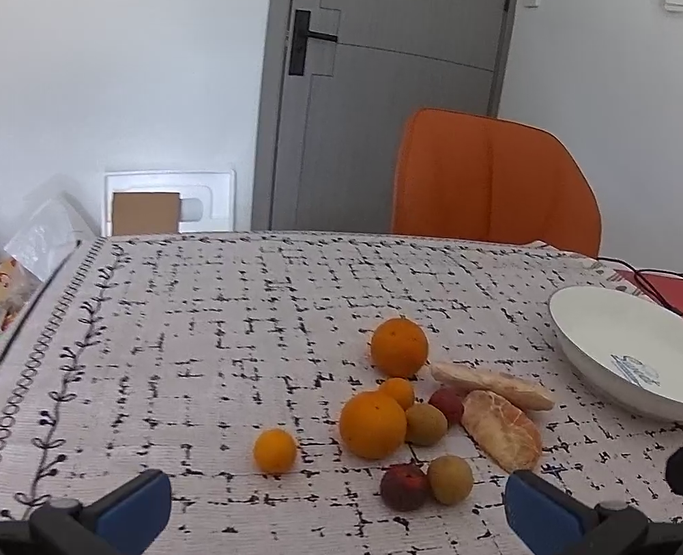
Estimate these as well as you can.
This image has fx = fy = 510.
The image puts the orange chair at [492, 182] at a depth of 95.9 centimetres.
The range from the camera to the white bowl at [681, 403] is 29.9 centimetres.
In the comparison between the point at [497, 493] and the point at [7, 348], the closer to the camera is the point at [497, 493].
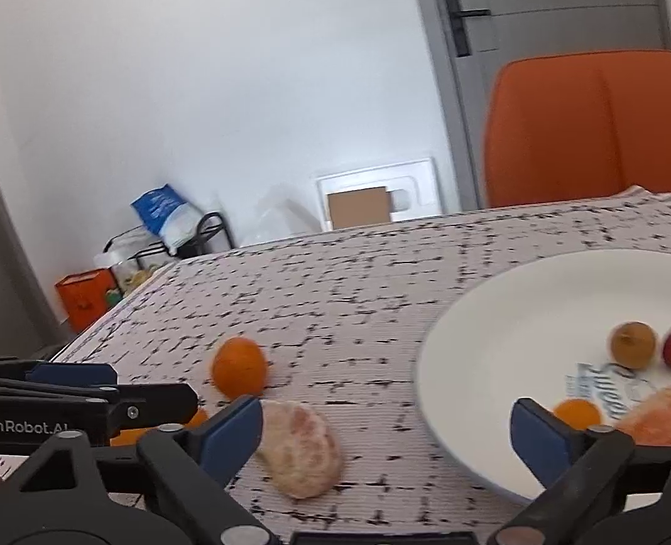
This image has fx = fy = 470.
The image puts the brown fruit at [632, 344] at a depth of 20.7 centimetres.
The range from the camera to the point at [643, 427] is 16.1 centimetres.
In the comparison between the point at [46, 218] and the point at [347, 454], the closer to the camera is the point at [347, 454].
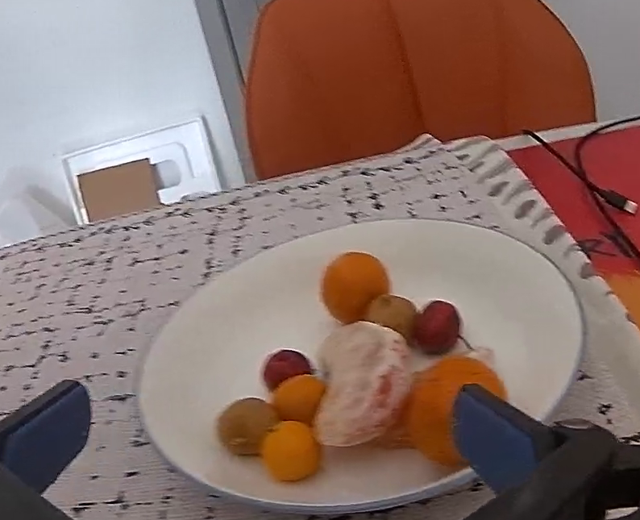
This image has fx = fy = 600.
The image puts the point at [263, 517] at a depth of 23.3 centimetres.
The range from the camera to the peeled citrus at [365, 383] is 23.9 centimetres.
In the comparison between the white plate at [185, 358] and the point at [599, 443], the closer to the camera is the point at [599, 443].
